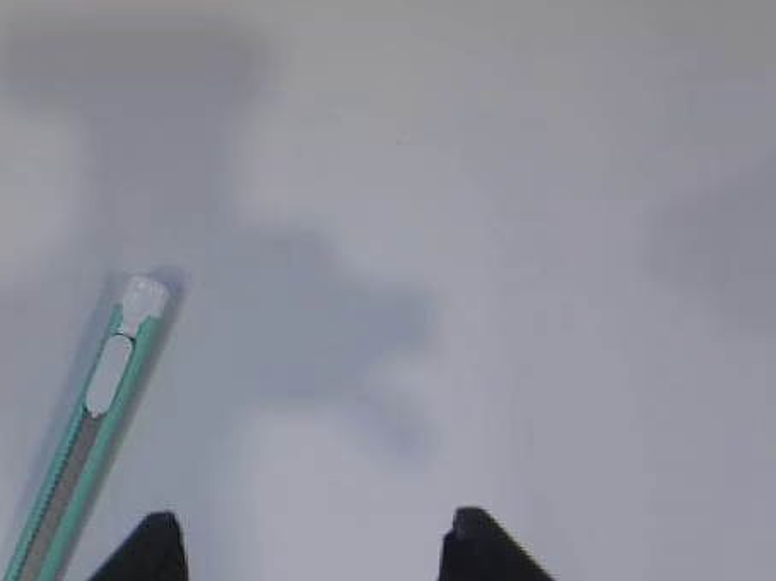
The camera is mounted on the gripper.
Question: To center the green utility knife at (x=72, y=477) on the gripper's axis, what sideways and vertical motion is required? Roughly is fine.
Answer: Left: 8cm; down: 8cm.

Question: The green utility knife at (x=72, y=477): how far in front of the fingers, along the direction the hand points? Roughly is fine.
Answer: 15cm.

